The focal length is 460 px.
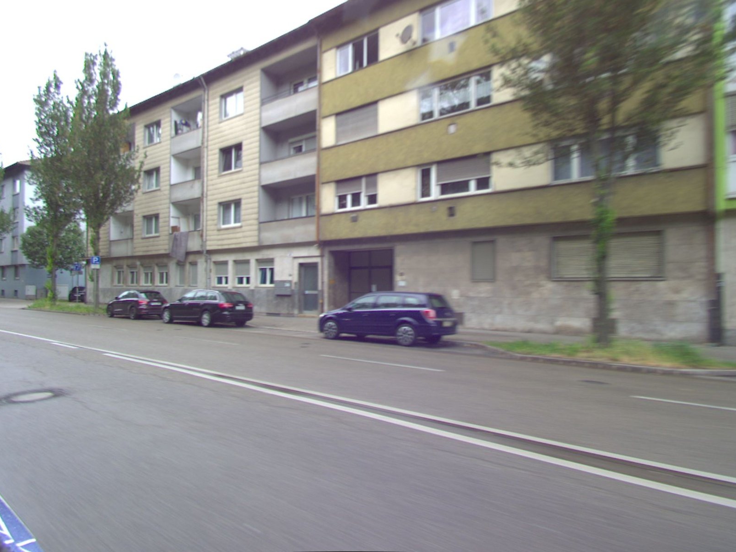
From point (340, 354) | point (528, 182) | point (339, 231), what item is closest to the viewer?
point (340, 354)

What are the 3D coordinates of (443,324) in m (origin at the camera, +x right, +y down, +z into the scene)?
(2.00, 1.25, 12.31)

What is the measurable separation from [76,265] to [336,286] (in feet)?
104

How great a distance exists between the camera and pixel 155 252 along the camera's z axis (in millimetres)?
28508

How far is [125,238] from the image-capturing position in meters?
33.1

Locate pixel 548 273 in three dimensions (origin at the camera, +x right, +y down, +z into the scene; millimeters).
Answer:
(5731, -79, 14795)

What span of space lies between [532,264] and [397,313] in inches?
206

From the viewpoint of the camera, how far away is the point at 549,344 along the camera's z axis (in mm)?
13967

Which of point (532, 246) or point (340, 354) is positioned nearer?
point (340, 354)

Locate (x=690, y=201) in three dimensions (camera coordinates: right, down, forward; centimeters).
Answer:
(845, -189, 1235)

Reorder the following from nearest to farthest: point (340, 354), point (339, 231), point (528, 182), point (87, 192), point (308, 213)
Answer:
1. point (340, 354)
2. point (528, 182)
3. point (339, 231)
4. point (308, 213)
5. point (87, 192)

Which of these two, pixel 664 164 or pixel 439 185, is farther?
pixel 439 185

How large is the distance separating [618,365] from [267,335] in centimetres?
1269

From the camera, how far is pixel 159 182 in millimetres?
29316

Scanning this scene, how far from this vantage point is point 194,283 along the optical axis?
88.0 ft

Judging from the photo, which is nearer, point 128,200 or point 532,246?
point 532,246

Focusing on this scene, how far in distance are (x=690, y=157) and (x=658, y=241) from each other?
2.27 metres

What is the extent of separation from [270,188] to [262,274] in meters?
4.23

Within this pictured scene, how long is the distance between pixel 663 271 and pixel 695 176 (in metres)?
2.54

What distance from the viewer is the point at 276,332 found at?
62.4ft

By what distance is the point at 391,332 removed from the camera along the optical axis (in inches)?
504

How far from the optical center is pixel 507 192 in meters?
15.4

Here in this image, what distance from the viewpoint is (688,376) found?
8704 mm
